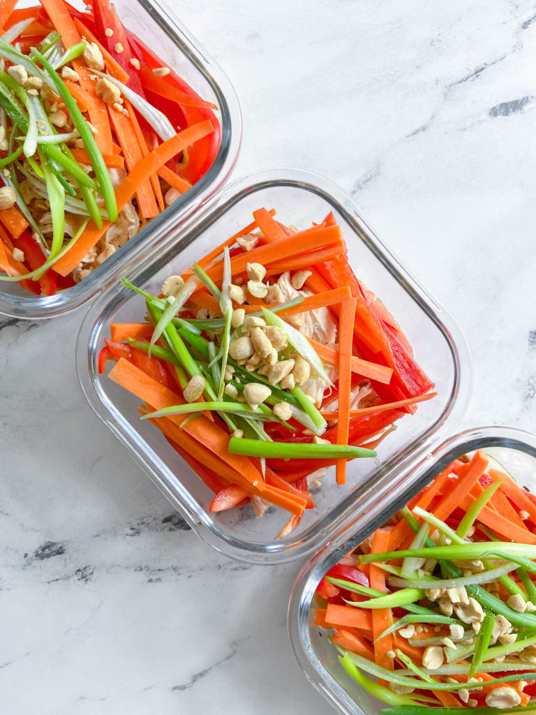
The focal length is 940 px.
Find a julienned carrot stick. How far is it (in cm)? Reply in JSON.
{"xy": [345, 380], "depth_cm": 43.3}
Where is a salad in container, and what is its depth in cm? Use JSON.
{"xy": [267, 366], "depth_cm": 42.6}
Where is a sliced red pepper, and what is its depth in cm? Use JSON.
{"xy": [36, 262], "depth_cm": 45.3}
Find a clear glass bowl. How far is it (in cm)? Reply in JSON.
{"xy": [377, 275], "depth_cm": 48.3}
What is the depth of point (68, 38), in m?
0.438
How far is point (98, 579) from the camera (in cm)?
49.2
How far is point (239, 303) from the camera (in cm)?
43.5
